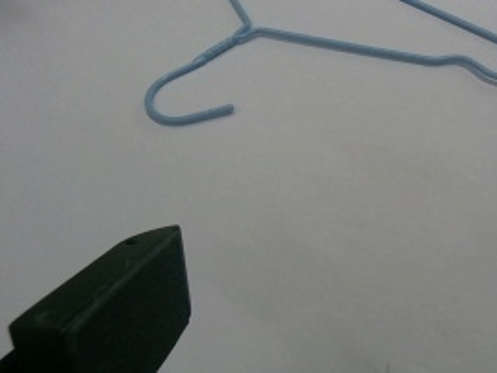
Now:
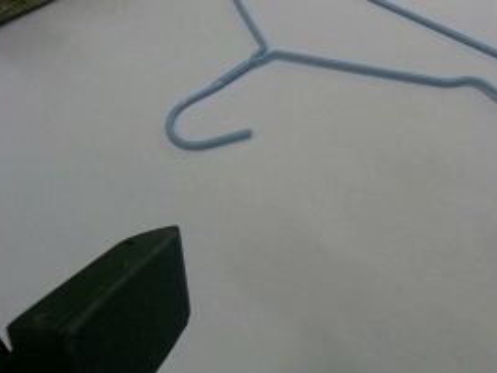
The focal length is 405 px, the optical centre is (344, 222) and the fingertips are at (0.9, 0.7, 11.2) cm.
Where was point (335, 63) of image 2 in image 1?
[321, 41]
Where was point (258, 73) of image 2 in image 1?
[242, 50]
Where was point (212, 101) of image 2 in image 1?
[194, 76]
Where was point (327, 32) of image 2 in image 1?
[313, 10]
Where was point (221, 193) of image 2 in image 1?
[202, 169]
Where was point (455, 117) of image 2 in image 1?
[441, 95]
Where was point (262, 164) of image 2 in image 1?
[244, 140]
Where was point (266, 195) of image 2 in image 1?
[248, 171]
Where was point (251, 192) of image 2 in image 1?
[233, 168]
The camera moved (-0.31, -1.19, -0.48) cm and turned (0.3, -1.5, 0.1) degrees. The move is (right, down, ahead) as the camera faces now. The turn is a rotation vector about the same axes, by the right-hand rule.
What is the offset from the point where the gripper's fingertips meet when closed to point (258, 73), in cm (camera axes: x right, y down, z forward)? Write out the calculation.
In image 1: (242, 50)
Lens distortion: small
Corrected for the turn = (242, 50) rotated by (-0.3, 1.5, -0.1) degrees = (253, 54)
Shift in y = 54 - 73 = -19 px
Pixels from centre = 54 - 222 = -168 px
Depth = (focal length * move down - pixels from centre * move ahead) / shift = (405 * (-1.19) - (-168) * (-0.48)) / (-19) = (-481.95 - 80.64) / (-19) = -562.59 / (-19) = 29.6 cm
Right of the camera = (x - centre x) * depth / focal length = (258 - 344) * 29.6 / 405 = -6.3 cm
Down from the camera = (y - centre y) * depth / focal length = (73 - 222) * 29.6 / 405 = -10.9 cm
Offset = (right, down, depth) - fingertips = (-6.3, -10.9, 29.6) - (0.9, 0.7, 11.2) = (-7.2, -11.6, 18.4) cm
Between the fingers? no
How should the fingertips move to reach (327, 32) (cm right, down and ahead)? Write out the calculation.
In image 1: (313, 10)
Lens distortion: small
Corrected for the turn = (313, 10) rotated by (-0.3, 1.5, -0.1) degrees = (323, 13)
Shift in y = 13 - 32 = -19 px
Pixels from centre = 13 - 222 = -209 px
Depth = (focal length * move down - pixels from centre * move ahead) / shift = (405 * (-1.19) - (-209) * (-0.48)) / (-19) = (-481.95 - 100.32) / (-19) = -582.27 / (-19) = 30.6 cm
Right of the camera = (x - centre x) * depth / focal length = (327 - 344) * 30.6 / 405 = -1.3 cm
Down from the camera = (y - centre y) * depth / focal length = (32 - 222) * 30.6 / 405 = -14.4 cm
Offset = (right, down, depth) - fingertips = (-1.3, -14.4, 30.6) - (0.9, 0.7, 11.2) = (-2.2, -15.1, 19.4) cm
Between the fingers? no
